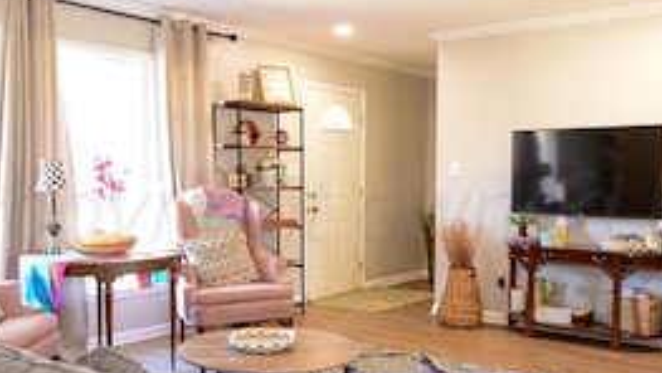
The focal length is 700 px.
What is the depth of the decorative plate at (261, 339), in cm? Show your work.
Opposite edges: (227, 341), (296, 341)
True span ~ 32.4 cm
Span in the image = 296 - 227 = 69 px
Distance from the camera = focal length * true span / span in the image = 700 * 32.4 / 69 = 328.7 cm
